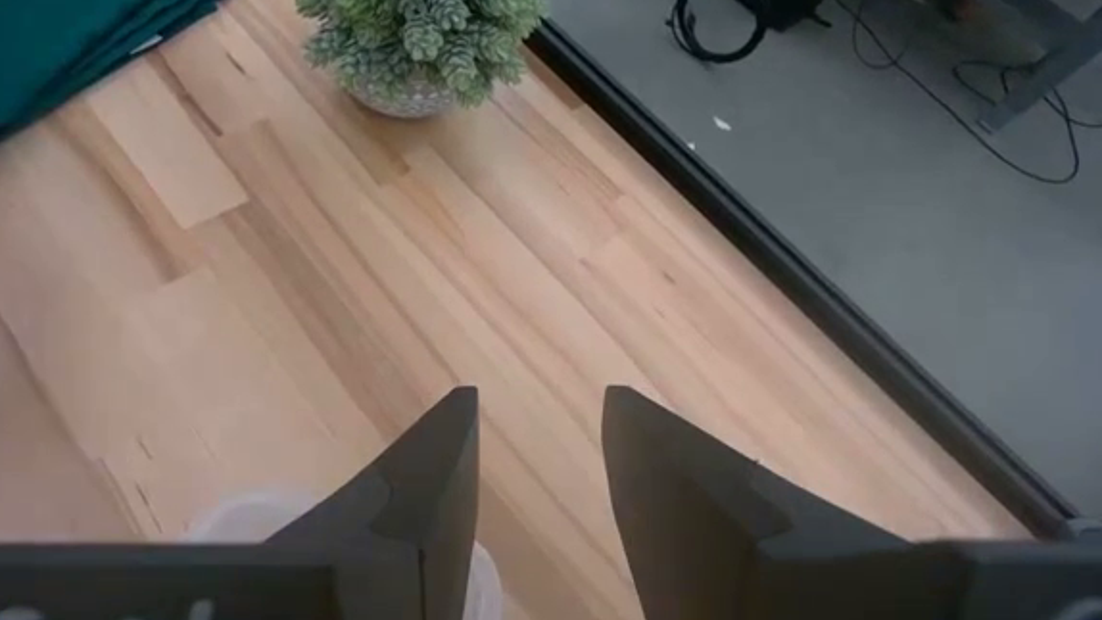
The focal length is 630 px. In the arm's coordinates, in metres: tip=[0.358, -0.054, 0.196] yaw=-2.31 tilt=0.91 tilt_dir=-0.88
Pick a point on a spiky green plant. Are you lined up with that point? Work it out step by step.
Spiky green plant: pixel (429, 14)
Spot straight below the gripper: (433, 570)
Gap right in the picture ≈ -0.027 m
Gap up in the picture ≈ 0.252 m
Picture right, in the arm's axes = (cos(yaw), sin(yaw)) = (cos(-2.31), sin(-2.31)) = (-0.674, -0.739)
Picture up, in the arm's axes = (-sin(yaw), cos(yaw)) = (0.739, -0.674)
Move = gap right × picture right + gap up × picture up = -0.027 × (-0.674, -0.739) + 0.252 × (0.739, -0.674) = (0.204, -0.150) m
Target = tip + move = (0.358, -0.054) + (0.204, -0.150) = (0.562, -0.204) m
Distance to move = √(0.204² + (-0.150)²) = 0.253 m
Lined up (within 0.02 m)? 0.253 ≥ 0.02, so no
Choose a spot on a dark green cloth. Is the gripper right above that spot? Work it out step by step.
Dark green cloth: pixel (10, 23)
Spot straight below the gripper: (433, 570)
Gap right in the picture ≈ -0.272 m
Gap up in the picture ≈ 0.289 m
Picture right, in the arm's axes = (cos(yaw), sin(yaw)) = (cos(-2.31), sin(-2.31)) = (-0.674, -0.739)
Picture up, in the arm's axes = (-sin(yaw), cos(yaw)) = (0.739, -0.674)
Move = gap right × picture right + gap up × picture up = -0.272 × (-0.674, -0.739) + 0.289 × (0.739, -0.674) = (0.397, 0.006) m
Target = tip + move = (0.358, -0.054) + (0.397, 0.006) = (0.755, -0.048) m
Distance to move = √(0.397² + 0.006²) = 0.397 m
Lined up (within 0.02 m)? 0.397 ≥ 0.02, so no
